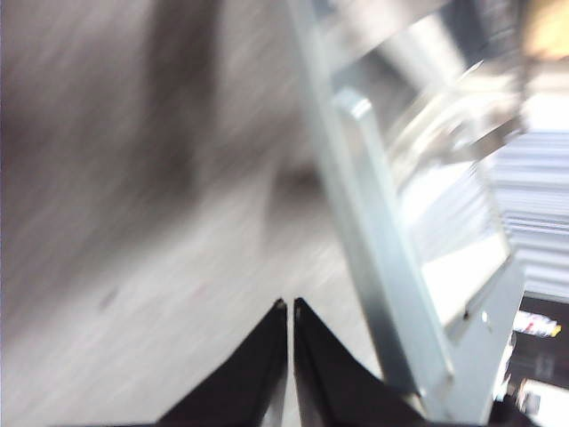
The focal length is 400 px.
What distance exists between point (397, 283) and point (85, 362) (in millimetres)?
109

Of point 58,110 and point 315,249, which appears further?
point 315,249

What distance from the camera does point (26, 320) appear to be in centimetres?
11.7

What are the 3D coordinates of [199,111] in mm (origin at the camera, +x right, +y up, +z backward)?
(-37, 41, -163)

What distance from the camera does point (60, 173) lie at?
0.394 ft

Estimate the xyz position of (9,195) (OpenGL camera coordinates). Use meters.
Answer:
(-0.076, 0.005, -0.110)

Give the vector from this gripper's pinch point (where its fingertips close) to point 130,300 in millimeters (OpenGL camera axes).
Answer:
(-58, -1, -21)

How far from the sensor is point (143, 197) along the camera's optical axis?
144 mm

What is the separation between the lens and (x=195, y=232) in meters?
0.17

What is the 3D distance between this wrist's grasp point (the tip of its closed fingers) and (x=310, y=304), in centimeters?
13.7

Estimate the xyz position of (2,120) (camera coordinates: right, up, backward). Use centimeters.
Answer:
(-7.6, 2.4, -10.6)

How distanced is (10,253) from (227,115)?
0.10 metres

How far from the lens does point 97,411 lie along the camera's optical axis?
0.14 m

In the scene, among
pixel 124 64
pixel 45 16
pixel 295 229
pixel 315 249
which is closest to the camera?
pixel 45 16

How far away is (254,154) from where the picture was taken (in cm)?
19.4

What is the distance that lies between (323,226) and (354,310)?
97 mm

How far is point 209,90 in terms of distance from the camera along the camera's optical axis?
0.17 metres

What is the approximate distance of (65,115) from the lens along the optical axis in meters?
0.12

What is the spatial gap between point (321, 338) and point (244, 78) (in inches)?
5.13

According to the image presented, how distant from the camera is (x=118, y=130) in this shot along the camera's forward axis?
134 millimetres

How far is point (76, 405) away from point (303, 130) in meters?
0.16

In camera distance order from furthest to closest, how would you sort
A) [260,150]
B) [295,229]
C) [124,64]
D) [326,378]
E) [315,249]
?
[315,249] → [295,229] → [260,150] → [124,64] → [326,378]

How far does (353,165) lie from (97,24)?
3.81 inches

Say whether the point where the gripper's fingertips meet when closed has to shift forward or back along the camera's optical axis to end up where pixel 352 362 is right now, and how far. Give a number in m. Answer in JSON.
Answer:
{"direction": "back", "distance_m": 0.040}

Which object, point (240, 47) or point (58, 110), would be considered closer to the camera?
point (58, 110)

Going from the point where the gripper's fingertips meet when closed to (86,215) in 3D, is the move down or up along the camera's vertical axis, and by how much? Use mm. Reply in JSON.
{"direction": "up", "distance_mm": 29}

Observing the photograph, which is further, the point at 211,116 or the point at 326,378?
the point at 211,116
